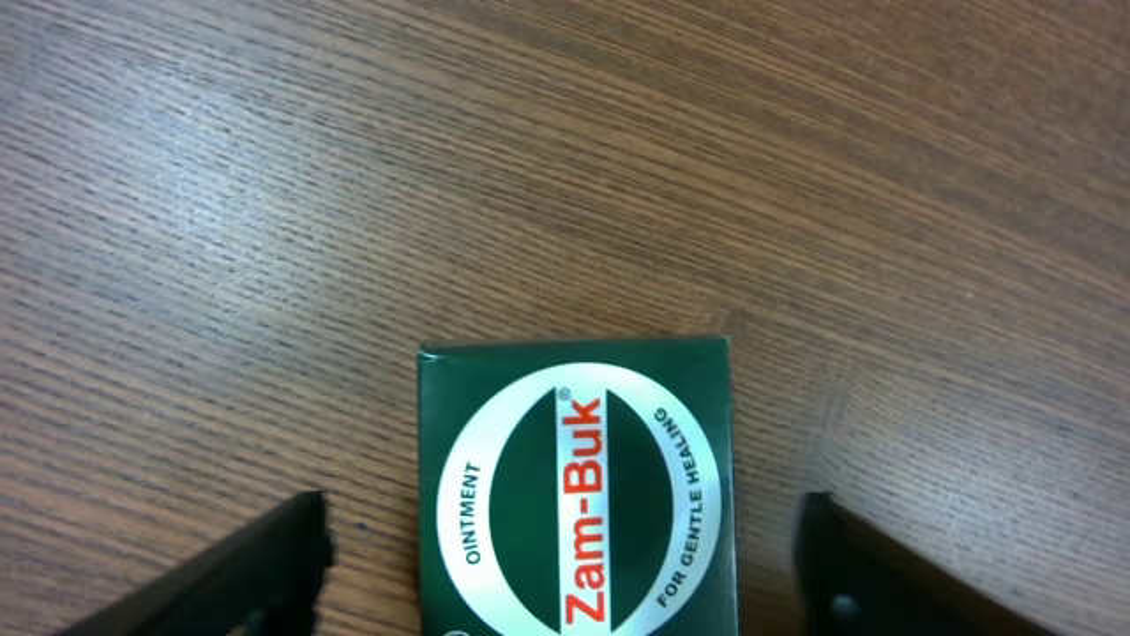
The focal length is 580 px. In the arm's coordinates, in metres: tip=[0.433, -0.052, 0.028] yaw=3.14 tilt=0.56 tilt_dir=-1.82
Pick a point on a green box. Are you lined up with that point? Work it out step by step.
Green box: at (578, 444)
Where the gripper would land: (550, 503)
Error right in the picture ≈ 0.006 m
Error up in the picture ≈ 0.011 m
Picture right, in the arm's axes = (cos(yaw), sin(yaw)) = (cos(3.14), sin(3.14)) = (-1.000, 0.002)
Picture up, in the arm's axes = (-sin(yaw), cos(yaw)) = (-0.002, -1.000)
Move = error right * picture right + error up * picture up = 0.006 * (-1.000, 0.002) + 0.011 * (-0.002, -1.000) = (-0.006, -0.011) m
Target = tip + move = (0.433, -0.052) + (-0.006, -0.011) = (0.427, -0.063) m
Distance to move = sqrt((-0.006)^2 + (-0.011)^2) = 0.013 m
Lined up (within 0.02 m)? 0.013 < 0.02, so yes
